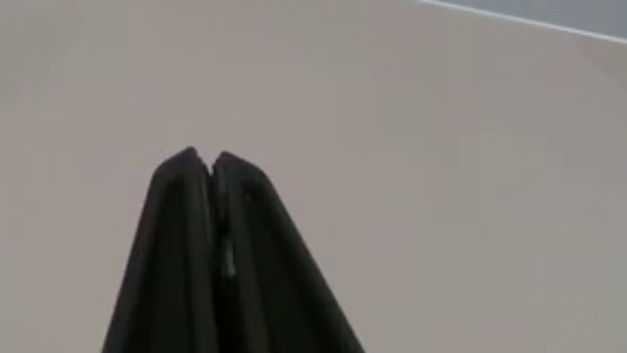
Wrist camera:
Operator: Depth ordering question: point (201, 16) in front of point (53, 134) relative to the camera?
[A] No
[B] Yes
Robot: A
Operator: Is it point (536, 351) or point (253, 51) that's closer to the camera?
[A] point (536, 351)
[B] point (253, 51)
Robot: A
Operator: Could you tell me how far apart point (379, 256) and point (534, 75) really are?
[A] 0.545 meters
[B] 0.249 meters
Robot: B
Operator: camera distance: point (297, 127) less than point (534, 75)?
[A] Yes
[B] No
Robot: A
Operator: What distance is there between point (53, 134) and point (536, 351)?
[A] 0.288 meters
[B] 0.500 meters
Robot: A
